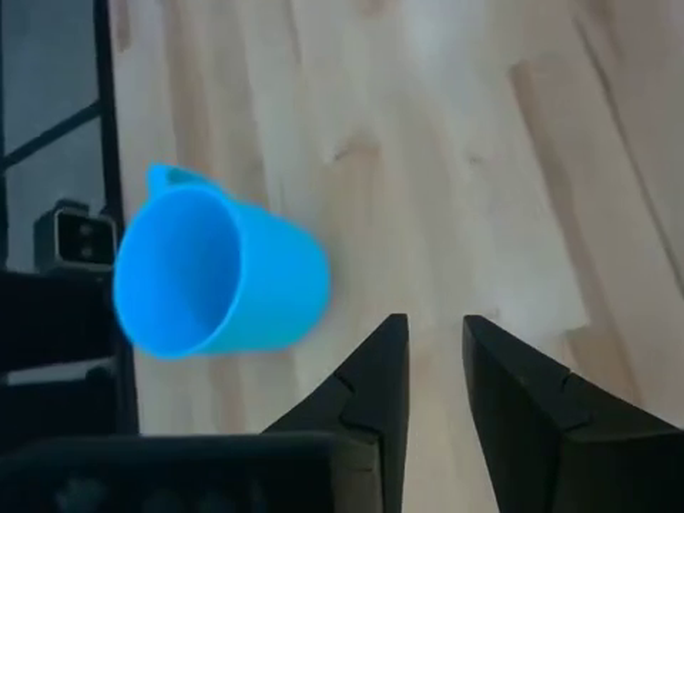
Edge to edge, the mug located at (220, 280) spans 7.7cm.
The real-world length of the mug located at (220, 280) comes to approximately 11.3cm.
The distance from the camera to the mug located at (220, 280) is 29.2cm.
